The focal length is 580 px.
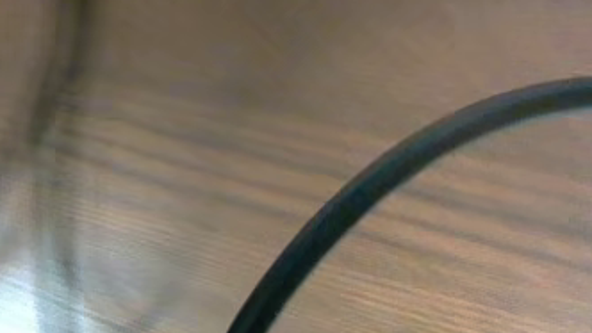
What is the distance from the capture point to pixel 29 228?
284mm

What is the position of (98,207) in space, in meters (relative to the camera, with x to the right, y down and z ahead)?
(-0.095, 0.020, 0.269)

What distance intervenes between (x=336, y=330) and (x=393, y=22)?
0.389 feet

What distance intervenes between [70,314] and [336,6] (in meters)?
0.189

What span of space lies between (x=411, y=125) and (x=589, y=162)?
0.058 m

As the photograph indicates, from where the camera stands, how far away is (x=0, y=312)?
0.289 meters

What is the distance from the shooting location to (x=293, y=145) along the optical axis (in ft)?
0.774

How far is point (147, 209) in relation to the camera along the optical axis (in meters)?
0.259

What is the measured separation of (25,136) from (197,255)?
0.391 ft

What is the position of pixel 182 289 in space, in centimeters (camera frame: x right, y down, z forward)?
(-5.1, 5.5, 25.0)

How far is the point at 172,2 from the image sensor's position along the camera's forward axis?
26.0 centimetres

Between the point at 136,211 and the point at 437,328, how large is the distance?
139 millimetres

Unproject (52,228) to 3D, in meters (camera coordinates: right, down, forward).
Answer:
(-0.124, 0.031, 0.279)

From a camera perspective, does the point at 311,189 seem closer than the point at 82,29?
Yes

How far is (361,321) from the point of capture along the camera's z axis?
0.727ft

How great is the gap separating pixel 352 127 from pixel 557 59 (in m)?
0.071

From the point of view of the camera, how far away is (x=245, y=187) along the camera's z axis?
0.794 feet

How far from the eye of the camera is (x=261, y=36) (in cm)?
24.4

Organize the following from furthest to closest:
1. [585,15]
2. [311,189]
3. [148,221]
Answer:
[148,221] → [311,189] → [585,15]

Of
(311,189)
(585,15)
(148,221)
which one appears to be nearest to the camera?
(585,15)

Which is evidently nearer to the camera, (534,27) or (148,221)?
(534,27)

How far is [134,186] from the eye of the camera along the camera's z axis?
262 mm

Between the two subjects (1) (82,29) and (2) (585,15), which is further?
(1) (82,29)
